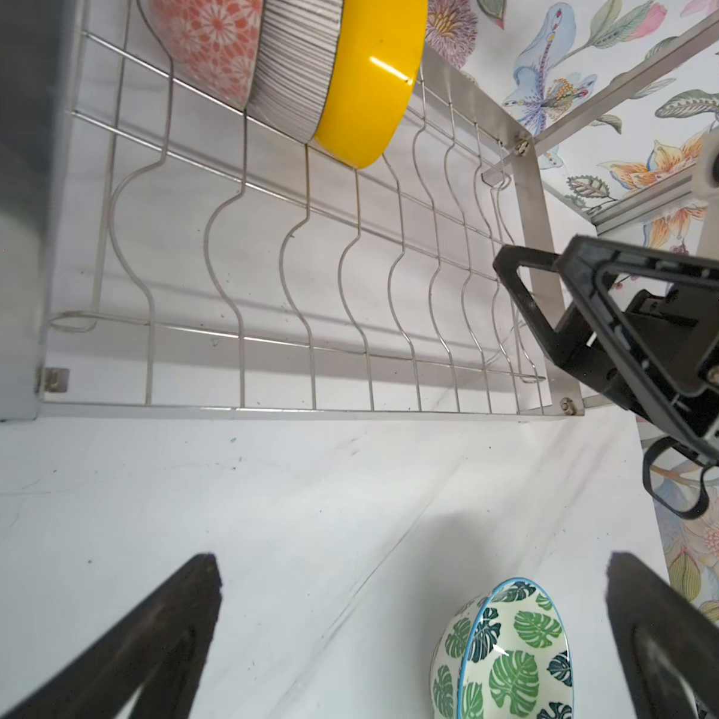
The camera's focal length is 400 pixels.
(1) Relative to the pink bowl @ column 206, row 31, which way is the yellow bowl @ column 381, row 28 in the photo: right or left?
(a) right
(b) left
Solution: a
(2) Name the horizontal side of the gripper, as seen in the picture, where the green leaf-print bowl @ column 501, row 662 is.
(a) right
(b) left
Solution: a
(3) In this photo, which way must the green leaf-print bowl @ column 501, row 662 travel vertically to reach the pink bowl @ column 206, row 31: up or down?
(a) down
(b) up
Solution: b
